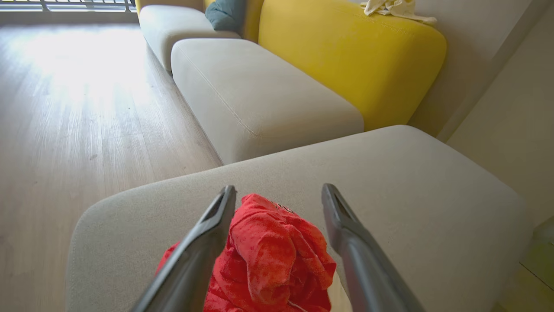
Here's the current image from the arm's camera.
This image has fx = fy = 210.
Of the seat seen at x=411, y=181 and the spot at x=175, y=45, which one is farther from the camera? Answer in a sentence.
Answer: The spot at x=175, y=45 is the farther one.
